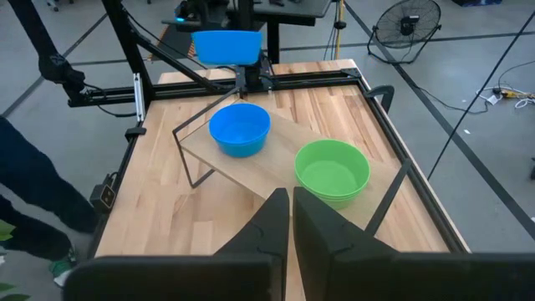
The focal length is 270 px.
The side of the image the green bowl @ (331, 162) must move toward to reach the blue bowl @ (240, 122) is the left.
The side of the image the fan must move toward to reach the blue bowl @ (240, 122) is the left.
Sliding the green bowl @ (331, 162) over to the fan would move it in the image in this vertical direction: up.
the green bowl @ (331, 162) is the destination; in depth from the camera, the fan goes closer
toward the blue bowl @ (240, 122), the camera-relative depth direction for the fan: closer
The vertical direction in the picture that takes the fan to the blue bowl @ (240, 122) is down.
